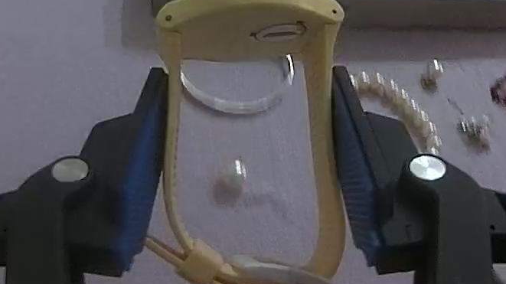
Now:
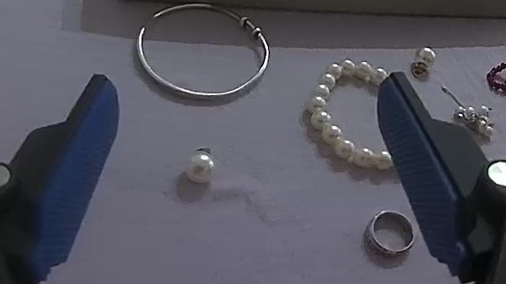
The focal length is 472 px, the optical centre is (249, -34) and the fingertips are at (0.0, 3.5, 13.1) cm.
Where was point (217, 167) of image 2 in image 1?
[248, 174]
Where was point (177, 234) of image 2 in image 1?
[214, 235]
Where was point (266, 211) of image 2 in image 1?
[291, 215]
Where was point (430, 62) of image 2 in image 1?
[438, 74]
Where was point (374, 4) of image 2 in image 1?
[390, 18]
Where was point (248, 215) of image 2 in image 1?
[276, 219]
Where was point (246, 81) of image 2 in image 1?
[272, 95]
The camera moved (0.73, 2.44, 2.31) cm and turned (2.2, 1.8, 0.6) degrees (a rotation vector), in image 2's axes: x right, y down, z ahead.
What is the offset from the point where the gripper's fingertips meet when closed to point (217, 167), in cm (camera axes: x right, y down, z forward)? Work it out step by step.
Same point in image 1: (248, 174)
Lens distortion: too large to triangulate
Estimated depth ≈ 18.6 cm
Right of the camera ≈ -1.4 cm
Down from the camera ≈ 8.5 cm
Offset = (right, down, depth) − fingertips = (-1.4, 8.5, 18.6) − (0.0, 3.5, 13.1) = (-1.4, 5.0, 5.5) cm
Would closing now pinch that exact spot? no
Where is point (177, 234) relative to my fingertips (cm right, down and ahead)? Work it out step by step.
Same point in image 1: (214, 235)
Lens distortion: too large to triangulate
Estimated depth ≈ 15.6 cm
Right of the camera ≈ -2.7 cm
Down from the camera ≈ 10.2 cm
Offset = (right, down, depth) − fingertips = (-2.7, 10.2, 15.6) − (0.0, 3.5, 13.1) = (-2.7, 6.7, 2.5) cm
Would closing now pinch that exact spot? no
